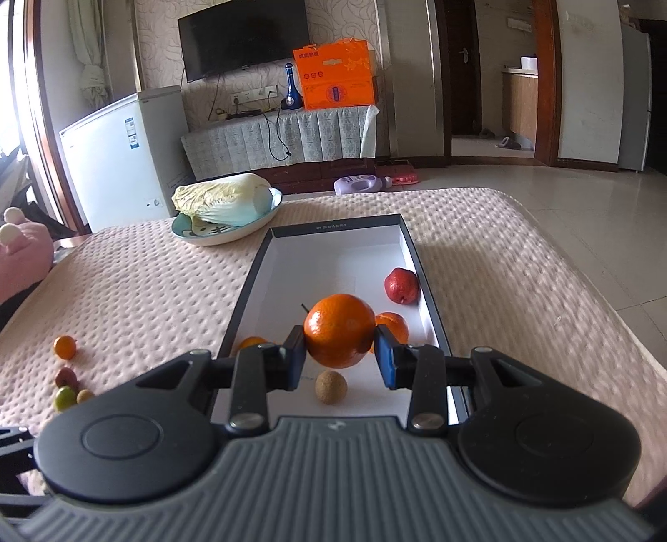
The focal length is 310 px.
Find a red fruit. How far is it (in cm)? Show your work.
Location: (401, 283)
Edges: (398, 268), (405, 304)
Size in the image = √((405 - 398)² + (304 - 268)²) = 37 px
Real size ≈ 3.6 cm
Depth = focal length × real size / size in the image = 310 × 3.6 / 37 = 30.2 cm
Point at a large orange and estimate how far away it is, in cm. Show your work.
Location: (339, 326)
Edges: (339, 294), (339, 368)
Size in the image = 368 - 294 = 74 px
Real size ≈ 3.3 cm
Depth = focal length × real size / size in the image = 310 × 3.3 / 74 = 13.8 cm
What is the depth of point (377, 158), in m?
2.024
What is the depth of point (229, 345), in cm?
23.8
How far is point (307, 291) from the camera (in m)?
0.338
